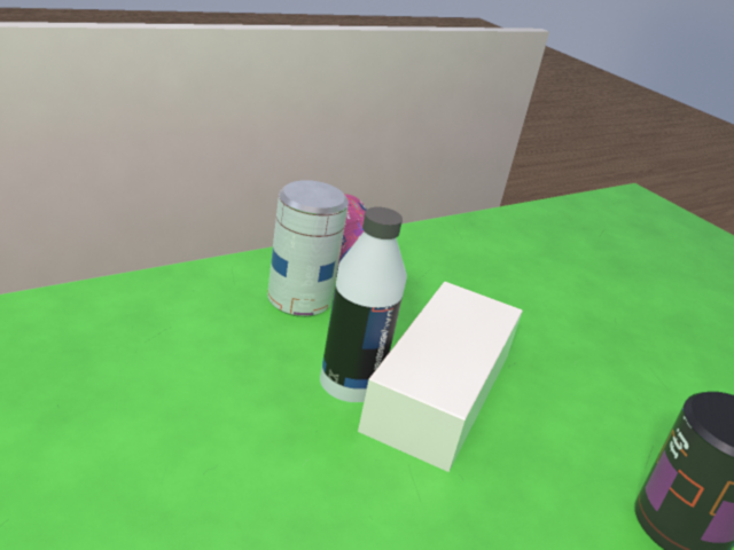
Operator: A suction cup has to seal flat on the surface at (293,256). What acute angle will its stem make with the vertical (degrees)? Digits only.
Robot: 90
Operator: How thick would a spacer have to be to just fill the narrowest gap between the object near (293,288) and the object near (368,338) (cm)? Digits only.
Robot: 7.0
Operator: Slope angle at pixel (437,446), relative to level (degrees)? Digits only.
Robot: 90
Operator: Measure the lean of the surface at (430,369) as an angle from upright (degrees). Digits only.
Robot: 90
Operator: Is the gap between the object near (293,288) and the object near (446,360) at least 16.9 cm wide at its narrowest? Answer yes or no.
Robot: No
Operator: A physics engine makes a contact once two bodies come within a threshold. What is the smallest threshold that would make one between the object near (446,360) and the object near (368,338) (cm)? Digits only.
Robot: 0.5
